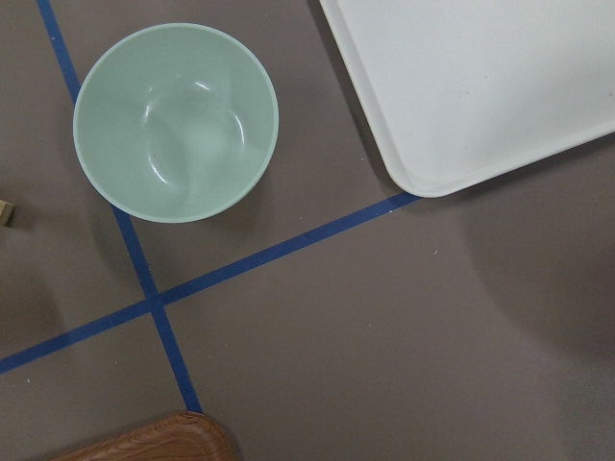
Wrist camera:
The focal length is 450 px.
> Distance of the spot at pixel (221,258) from camera < 0.63 metres? Return JSON.
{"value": true}
> depth of the spot at pixel (122,443)
Report lengths in metres. No need to be exact. Return JSON.
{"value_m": 0.31}
> Check: the spot at pixel (390,436) nearer than 0.2 metres to camera? Return JSON.
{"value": false}
> Which one is closer up, the spot at pixel (235,42) or the spot at pixel (444,153)? Return JSON.
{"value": "spot at pixel (235,42)"}
> What's the distance from my viewpoint to the spot at pixel (430,415), in metres? No need to be exact. Return JSON.
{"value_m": 0.32}
> distance from the spot at pixel (122,443) to the spot at pixel (444,153), in metres? No need to be exact. Return JSON.
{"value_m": 0.31}
> Work out how far the spot at pixel (398,409) is from the camera's viewpoint. Report lengths in metres. No need to be exact. Return JSON.
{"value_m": 0.32}
> how far between the spot at pixel (390,436) and the spot at pixel (235,42)
Report lengths in metres. No need to be exact. Return JSON.
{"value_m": 0.29}
